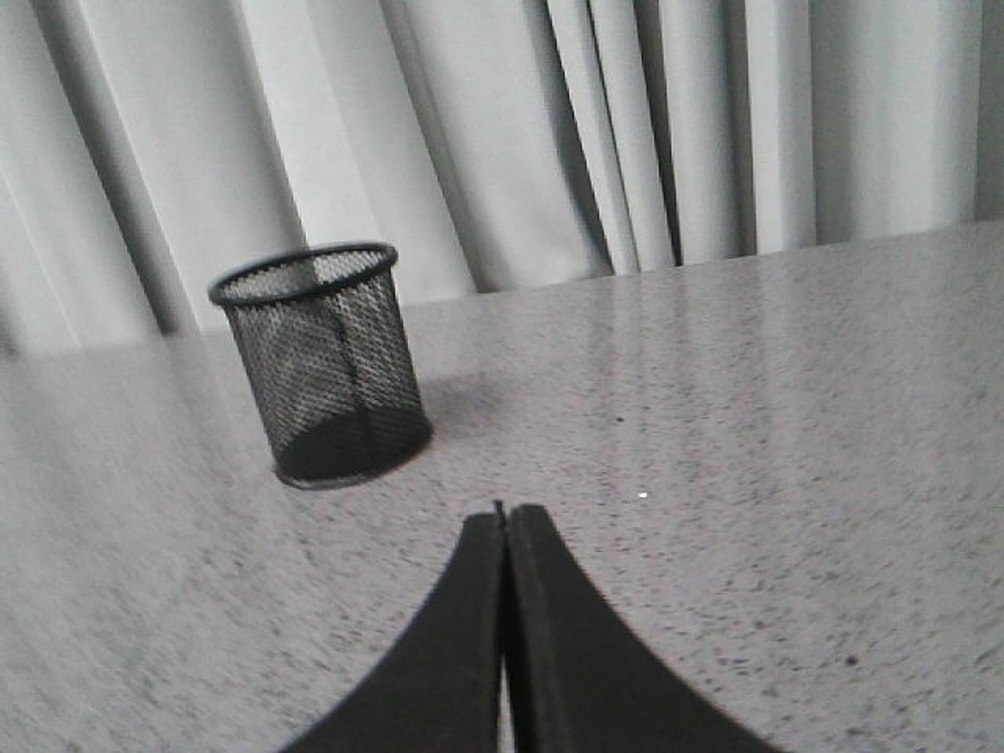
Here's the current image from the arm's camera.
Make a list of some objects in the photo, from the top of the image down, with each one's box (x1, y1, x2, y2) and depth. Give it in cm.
- white curtain: [0, 0, 1004, 355], 61.9 cm
- black mesh pen holder: [209, 243, 431, 488], 34.0 cm

